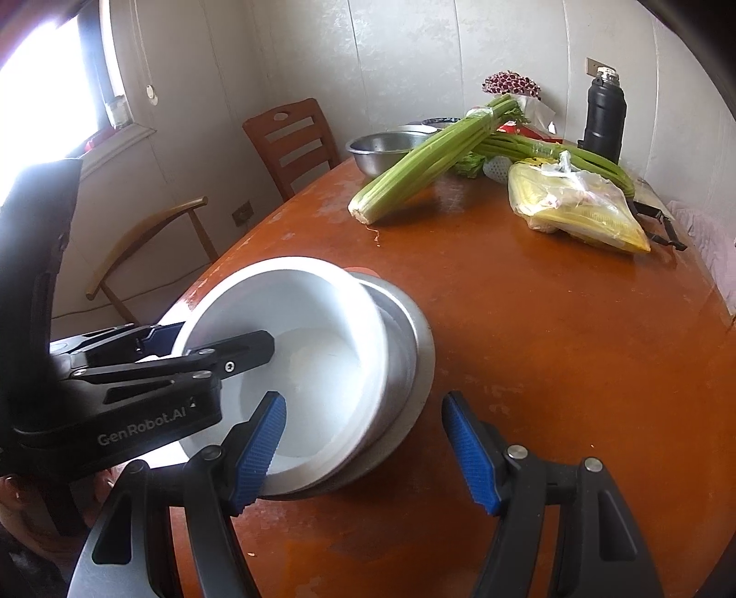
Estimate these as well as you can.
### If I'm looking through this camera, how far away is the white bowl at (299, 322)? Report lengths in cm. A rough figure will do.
16 centimetres.

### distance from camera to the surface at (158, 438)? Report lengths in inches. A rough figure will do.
3 inches.

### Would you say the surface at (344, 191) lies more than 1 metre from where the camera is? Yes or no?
No.

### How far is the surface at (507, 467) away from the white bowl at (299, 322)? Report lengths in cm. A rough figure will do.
12 centimetres.

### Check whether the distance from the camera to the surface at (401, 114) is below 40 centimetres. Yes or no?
No.

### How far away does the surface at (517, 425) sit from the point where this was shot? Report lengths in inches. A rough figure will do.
6 inches.

